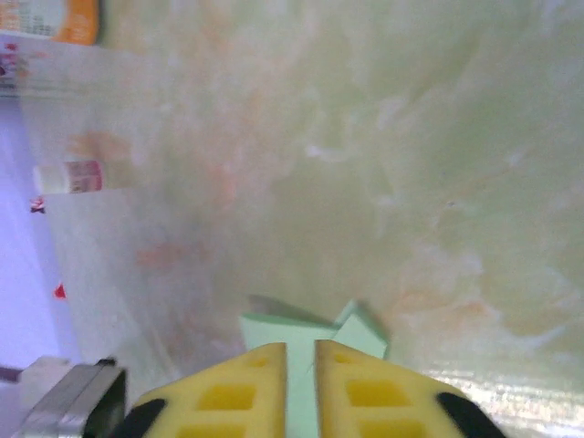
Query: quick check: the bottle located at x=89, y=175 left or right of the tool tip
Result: Left, as far as I can tell.
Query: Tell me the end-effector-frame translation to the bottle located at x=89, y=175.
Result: Shift 18.5 cm left, 2.4 cm down and 23.3 cm forward.
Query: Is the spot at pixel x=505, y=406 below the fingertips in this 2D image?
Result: Yes.
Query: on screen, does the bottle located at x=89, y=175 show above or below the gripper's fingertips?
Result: In the picture, the bottle located at x=89, y=175 is above the gripper's fingertips.
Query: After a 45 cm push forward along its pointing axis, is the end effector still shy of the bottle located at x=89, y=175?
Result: No.
